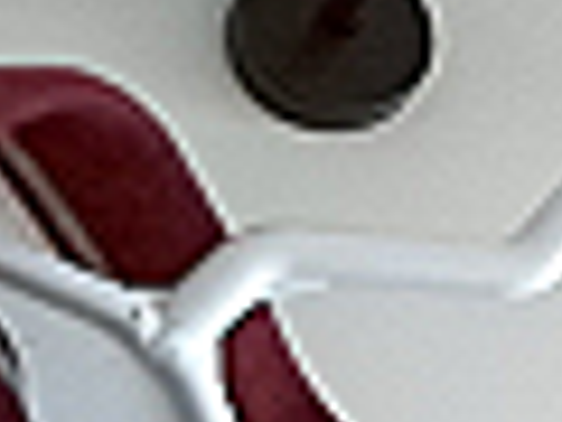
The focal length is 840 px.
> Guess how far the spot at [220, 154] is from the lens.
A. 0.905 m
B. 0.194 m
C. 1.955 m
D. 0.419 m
B
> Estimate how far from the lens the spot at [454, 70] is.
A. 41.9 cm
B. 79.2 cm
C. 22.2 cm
C
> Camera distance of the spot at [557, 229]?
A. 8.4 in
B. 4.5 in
A
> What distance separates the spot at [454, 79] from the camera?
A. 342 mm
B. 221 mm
B
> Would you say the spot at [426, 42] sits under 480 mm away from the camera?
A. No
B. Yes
B
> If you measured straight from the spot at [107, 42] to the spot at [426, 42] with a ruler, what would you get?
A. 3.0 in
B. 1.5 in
A
